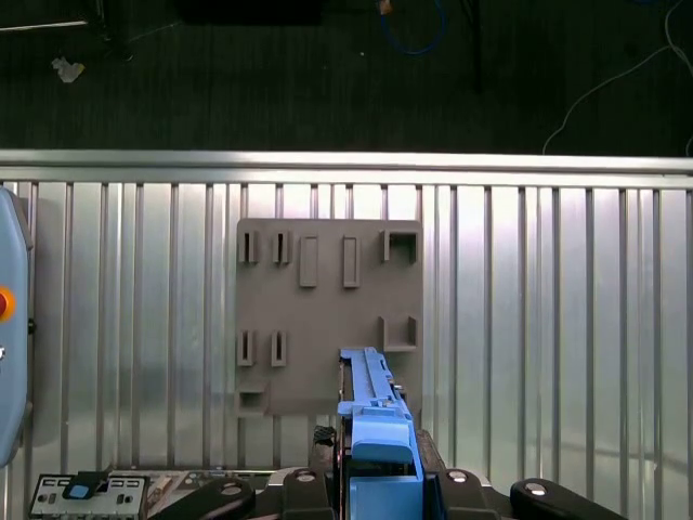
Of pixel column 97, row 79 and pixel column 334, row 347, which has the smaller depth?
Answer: pixel column 334, row 347
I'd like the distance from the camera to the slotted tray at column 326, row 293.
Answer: 47 centimetres
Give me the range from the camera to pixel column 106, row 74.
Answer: 131 centimetres
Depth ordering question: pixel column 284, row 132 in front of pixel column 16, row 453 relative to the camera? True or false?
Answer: false
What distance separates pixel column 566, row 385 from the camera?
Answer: 49 centimetres
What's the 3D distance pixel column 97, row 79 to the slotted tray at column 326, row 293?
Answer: 128 centimetres
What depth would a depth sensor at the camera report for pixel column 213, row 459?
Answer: 48 centimetres
